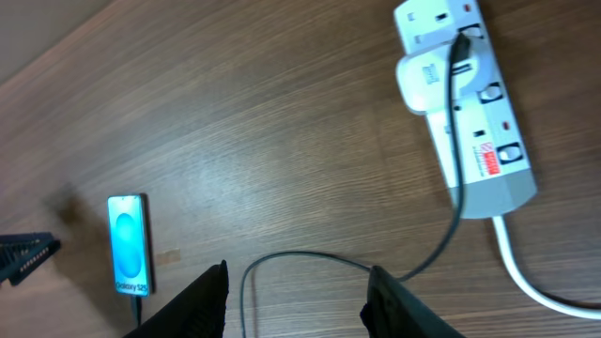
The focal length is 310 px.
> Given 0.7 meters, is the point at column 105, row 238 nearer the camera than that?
yep
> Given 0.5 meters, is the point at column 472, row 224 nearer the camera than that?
yep
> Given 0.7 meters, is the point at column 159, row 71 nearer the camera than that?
yep
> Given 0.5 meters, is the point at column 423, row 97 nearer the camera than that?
yep
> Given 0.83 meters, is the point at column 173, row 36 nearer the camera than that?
yep
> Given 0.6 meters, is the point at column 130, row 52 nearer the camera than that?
yep
